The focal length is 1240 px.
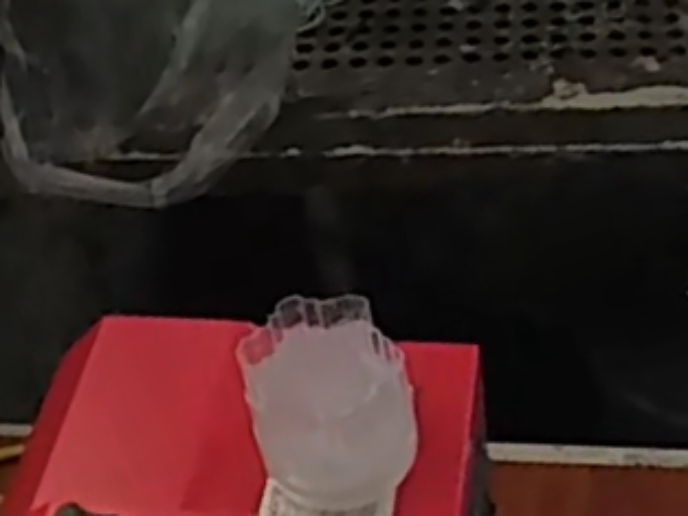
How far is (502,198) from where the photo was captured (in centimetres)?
141.7

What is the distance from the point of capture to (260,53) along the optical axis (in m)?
0.942

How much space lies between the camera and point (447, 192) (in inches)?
57.71

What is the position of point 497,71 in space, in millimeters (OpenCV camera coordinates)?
(121, -146, 963)

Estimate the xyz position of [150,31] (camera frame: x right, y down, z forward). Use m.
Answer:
(-0.154, -0.182, 1.002)

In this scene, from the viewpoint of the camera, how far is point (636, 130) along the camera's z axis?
888 mm

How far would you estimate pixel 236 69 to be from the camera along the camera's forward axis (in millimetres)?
951

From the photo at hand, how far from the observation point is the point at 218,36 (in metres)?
0.953

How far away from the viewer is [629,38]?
97.3cm

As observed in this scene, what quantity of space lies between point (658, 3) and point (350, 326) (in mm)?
552

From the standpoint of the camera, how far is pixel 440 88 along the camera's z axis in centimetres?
94.6

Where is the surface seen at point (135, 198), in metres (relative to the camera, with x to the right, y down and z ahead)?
(-0.147, -0.042, 0.887)

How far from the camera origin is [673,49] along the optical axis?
95.4 centimetres
